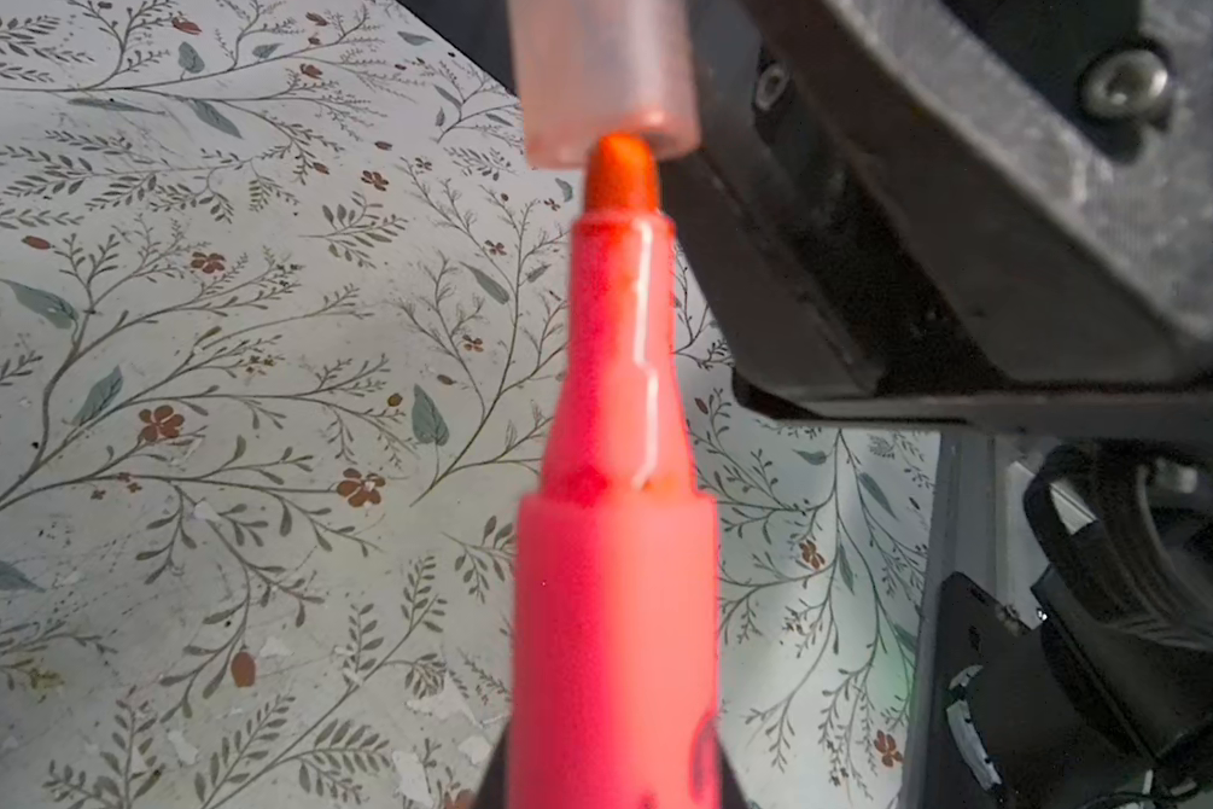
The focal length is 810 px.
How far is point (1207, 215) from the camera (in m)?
0.081
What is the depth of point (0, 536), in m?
0.246
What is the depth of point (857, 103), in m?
0.074
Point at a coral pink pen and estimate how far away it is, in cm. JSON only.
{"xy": [613, 766], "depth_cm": 5.7}
